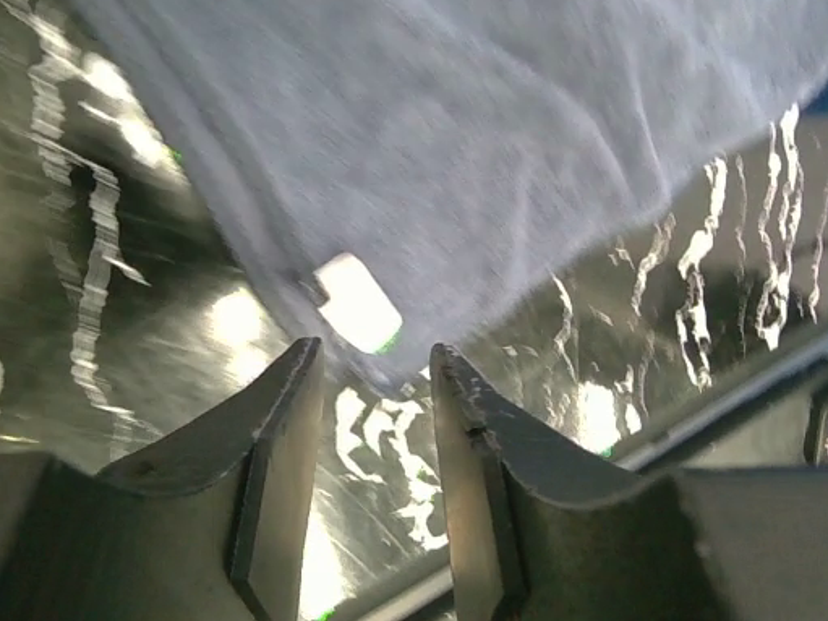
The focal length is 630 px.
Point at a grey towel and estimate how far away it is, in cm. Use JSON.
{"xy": [441, 83], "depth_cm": 19.6}
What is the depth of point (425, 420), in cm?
23.1
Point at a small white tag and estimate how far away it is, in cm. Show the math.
Position in the image: (358, 310)
Edges: (325, 266), (386, 348)
Size in the image = √((386 - 325)² + (348 - 266)²) = 102 px
True size ≈ 3.4 cm
Distance from the camera = focal length × true size / size in the image = 630 × 3.4 / 102 = 21.0 cm
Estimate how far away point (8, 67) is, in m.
0.141
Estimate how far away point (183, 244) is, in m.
0.171
